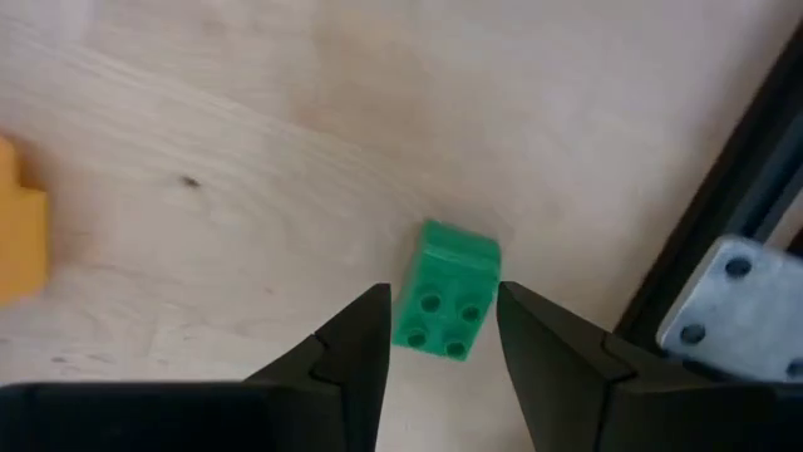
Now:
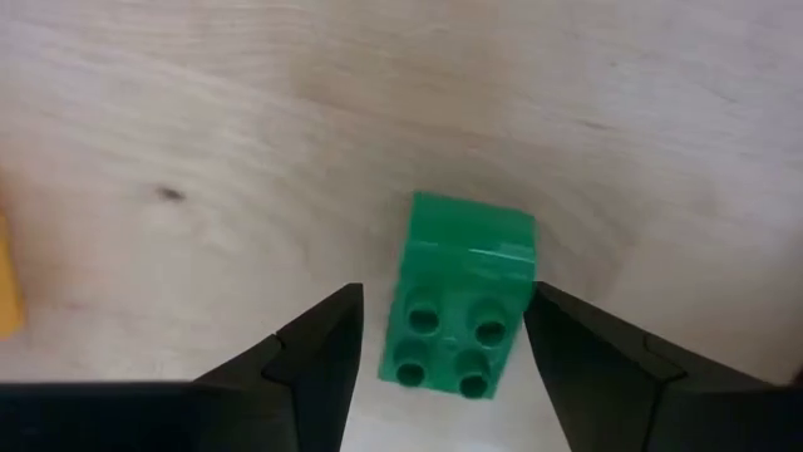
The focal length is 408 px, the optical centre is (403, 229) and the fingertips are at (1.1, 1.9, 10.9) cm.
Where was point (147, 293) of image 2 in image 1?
[162, 257]
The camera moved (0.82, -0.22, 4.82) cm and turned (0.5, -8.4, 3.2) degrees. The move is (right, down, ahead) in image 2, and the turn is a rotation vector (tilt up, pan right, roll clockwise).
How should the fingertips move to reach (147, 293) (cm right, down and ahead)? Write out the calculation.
Same point in image 1: (162, 257)
Lens distortion: small
With the camera's turn undone = (162, 257) rotated by (-0.5, 8.4, -3.2) degrees = (238, 269)
Disparity in x = 238 - 147 = 91 px
Pixels from centre = 238 - 403 = -165 px
Depth = (focal length * move right - pixels from centre * move ahead) / disparity = (408 * 0.82 - (-165) * 4.82) / 91 = (334.56 - (-795.3)) / 91 = 1129.86 / 91 = 12.4 cm
Right of the camera = (x - centre x) * depth / focal length = (147 - 403) * 12.4 / 408 = -7.8 cm
Down from the camera = (y - centre y) * depth / focal length = (293 - 229) * 12.4 / 408 = 1.9 cm
From the fingertips = (right, down, depth) - fingertips = (-7.8, 1.9, 12.4) - (1.1, 1.9, 10.9) = (-8.9, 0.0, 1.5) cm
If I closed now, would that point be between the fingertips? no
